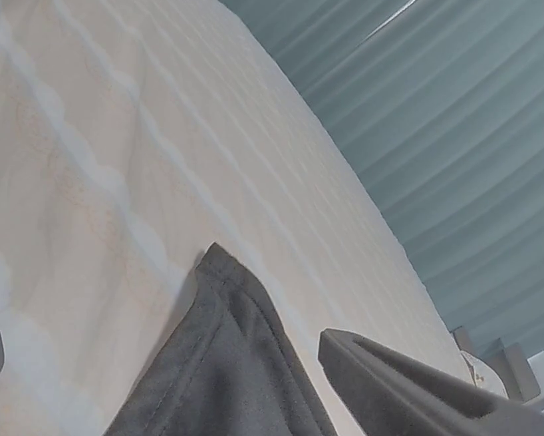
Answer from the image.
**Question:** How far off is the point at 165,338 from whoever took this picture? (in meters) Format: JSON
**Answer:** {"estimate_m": 0.134}

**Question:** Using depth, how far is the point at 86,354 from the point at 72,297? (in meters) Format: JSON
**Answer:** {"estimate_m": 0.020}

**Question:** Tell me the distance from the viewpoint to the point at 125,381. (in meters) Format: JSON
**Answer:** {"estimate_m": 0.107}

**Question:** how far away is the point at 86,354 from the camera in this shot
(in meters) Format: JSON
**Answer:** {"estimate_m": 0.099}

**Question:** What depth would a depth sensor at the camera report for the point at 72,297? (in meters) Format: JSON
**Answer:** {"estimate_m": 0.103}

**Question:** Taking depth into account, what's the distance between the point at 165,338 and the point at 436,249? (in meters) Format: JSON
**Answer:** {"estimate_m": 1.620}

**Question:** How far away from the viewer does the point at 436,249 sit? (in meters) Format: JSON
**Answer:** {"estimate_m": 1.554}

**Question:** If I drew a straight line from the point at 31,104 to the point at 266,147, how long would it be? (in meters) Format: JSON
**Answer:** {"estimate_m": 0.294}

